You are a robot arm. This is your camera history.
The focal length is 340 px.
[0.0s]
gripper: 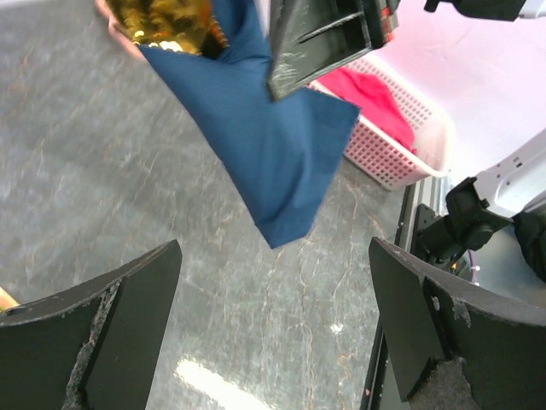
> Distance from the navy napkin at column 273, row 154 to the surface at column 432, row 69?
64.7 cm
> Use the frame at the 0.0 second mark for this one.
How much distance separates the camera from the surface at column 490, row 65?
65.1 cm
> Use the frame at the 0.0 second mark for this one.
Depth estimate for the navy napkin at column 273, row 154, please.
20.4 cm
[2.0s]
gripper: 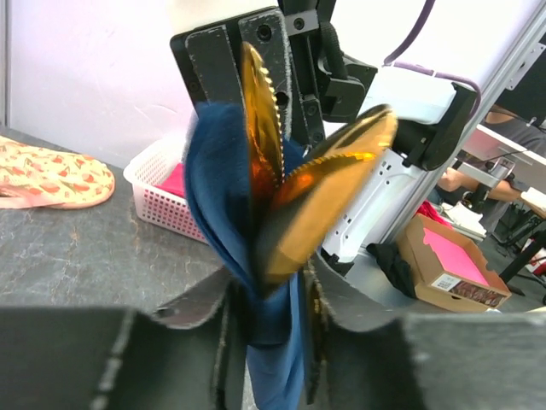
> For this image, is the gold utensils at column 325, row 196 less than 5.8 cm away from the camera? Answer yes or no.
No
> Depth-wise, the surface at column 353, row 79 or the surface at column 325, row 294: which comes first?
The surface at column 325, row 294
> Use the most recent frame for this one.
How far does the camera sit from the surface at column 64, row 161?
65.7 cm
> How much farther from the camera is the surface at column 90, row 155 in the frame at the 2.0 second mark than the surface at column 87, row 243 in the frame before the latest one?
48.2 cm
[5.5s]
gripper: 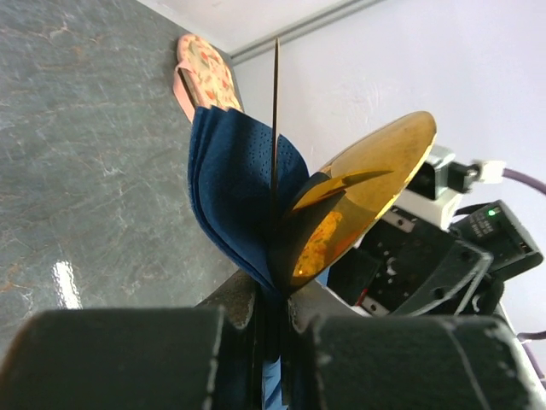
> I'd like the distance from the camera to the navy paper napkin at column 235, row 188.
10.5 cm
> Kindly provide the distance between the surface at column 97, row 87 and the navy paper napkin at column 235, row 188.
44.5 cm
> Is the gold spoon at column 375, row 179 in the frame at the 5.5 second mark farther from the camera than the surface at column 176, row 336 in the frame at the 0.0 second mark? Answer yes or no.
No
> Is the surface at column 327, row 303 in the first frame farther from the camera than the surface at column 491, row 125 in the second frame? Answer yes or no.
No
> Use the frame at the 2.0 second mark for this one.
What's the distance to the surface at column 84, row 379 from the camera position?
3.1 cm
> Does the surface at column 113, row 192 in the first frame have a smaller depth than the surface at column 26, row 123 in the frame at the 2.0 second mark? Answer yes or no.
Yes
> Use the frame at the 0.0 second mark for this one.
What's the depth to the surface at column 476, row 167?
79.5 cm
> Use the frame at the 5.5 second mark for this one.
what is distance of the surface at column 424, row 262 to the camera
26.8 cm
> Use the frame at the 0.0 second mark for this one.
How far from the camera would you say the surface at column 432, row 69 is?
69.9 cm
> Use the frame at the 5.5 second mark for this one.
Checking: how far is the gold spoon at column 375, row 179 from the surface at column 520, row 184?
77.9 cm
